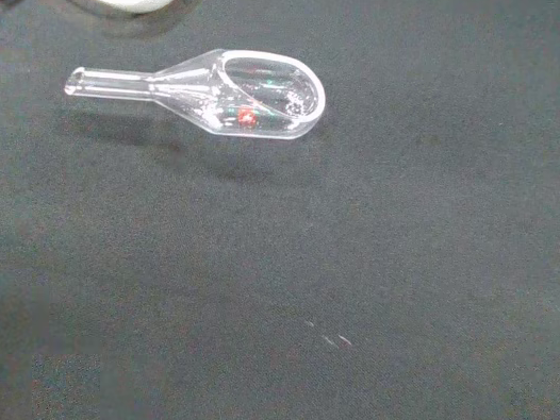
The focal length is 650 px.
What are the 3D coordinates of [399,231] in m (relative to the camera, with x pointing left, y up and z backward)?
(-0.051, -0.009, -0.273)

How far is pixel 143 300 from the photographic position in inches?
9.79

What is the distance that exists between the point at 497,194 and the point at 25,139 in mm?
203

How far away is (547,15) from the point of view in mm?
341

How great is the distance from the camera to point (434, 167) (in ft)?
0.950

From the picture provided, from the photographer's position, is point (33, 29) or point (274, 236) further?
point (33, 29)

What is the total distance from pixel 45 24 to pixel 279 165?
127 millimetres

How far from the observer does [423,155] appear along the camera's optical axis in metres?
0.292

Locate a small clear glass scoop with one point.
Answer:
(220, 95)

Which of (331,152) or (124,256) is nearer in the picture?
(124,256)

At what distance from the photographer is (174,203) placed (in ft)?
0.881

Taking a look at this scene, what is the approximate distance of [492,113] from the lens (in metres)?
0.307

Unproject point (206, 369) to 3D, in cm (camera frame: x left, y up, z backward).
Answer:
(2.7, -5.8, -23.9)

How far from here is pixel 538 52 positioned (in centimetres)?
32.8

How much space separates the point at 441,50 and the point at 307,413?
0.622 ft

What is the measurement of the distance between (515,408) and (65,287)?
174 millimetres

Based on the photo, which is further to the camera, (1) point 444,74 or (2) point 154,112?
(1) point 444,74

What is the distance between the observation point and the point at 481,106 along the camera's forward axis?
30.8cm
